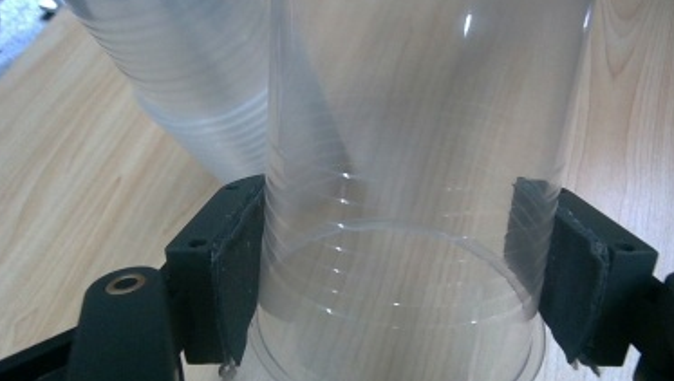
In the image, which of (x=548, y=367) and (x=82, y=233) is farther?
(x=82, y=233)

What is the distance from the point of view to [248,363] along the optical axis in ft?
0.641

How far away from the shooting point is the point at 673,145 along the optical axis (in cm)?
19.3

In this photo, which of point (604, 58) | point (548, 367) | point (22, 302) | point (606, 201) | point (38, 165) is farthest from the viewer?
point (38, 165)

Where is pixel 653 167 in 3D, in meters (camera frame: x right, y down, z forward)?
(0.160, -0.012, 0.191)

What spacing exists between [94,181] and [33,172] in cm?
5.9

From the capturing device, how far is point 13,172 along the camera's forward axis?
0.300 m

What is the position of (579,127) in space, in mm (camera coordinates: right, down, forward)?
(133, -35, 209)

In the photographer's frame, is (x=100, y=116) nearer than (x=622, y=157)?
No

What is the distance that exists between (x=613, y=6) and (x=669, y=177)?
0.124 m

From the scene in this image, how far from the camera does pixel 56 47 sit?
1.187 feet

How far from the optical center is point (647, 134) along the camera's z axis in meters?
0.199

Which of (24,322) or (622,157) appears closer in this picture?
(622,157)

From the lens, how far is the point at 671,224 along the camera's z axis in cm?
17.7

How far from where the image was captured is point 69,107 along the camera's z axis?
0.320 meters

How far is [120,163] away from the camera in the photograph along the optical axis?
0.279 metres

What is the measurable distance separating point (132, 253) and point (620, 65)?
310 mm

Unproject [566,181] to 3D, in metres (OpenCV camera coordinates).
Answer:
(0.119, -0.005, 0.198)

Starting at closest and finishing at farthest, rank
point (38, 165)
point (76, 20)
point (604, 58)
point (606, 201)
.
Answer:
point (606, 201), point (604, 58), point (38, 165), point (76, 20)

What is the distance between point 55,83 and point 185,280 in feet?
1.161

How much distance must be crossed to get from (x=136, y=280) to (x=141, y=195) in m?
0.210

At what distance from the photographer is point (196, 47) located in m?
0.130

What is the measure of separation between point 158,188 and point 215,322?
21.0 cm
